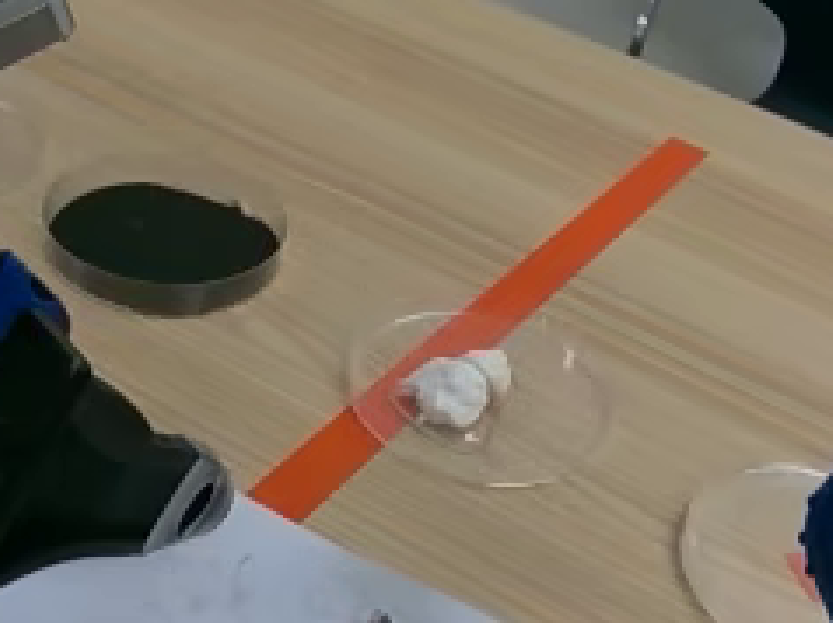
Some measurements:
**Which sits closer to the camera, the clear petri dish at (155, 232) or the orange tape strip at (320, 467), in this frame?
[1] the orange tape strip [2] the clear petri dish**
1

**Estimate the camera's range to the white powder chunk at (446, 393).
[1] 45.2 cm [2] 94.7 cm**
1

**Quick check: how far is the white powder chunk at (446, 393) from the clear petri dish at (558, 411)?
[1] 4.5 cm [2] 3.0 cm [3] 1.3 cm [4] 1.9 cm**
1

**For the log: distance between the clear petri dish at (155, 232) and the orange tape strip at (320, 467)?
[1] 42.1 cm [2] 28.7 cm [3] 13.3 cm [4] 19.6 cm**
3

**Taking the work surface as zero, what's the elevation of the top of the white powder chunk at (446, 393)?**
1.6 cm.

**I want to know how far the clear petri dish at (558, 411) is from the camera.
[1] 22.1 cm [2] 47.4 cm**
2

